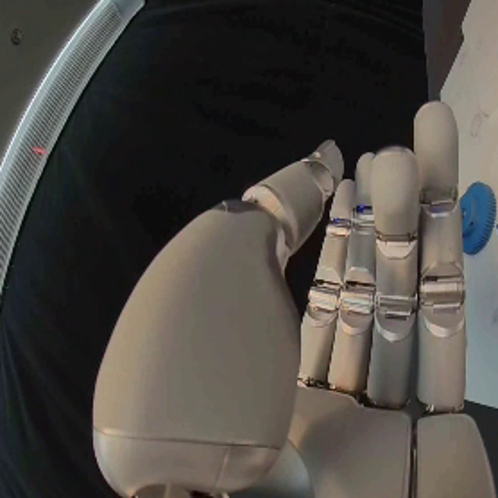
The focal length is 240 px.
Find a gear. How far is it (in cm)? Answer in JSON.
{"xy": [477, 217], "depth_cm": 18.8}
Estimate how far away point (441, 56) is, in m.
0.372
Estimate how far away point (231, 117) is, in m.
0.745
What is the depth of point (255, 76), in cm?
77.2
